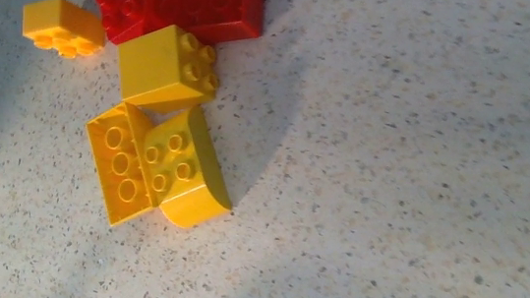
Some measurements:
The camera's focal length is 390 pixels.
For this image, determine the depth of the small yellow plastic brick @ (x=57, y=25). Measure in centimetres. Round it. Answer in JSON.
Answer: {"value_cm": 22}
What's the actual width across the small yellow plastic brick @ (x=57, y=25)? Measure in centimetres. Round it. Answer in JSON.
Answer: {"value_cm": 3}
